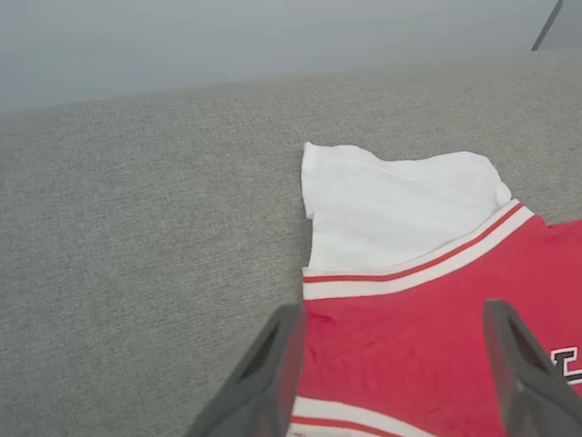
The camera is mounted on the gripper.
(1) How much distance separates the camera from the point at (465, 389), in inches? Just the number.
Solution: 9.1
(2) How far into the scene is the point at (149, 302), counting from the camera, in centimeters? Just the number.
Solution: 27.3
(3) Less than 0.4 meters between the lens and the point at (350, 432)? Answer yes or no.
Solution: Yes.
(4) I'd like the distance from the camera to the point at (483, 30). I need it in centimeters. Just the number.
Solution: 60.8
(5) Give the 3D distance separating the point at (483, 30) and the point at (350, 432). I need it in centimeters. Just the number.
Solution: 59.7
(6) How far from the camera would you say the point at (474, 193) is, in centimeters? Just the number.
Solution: 28.9
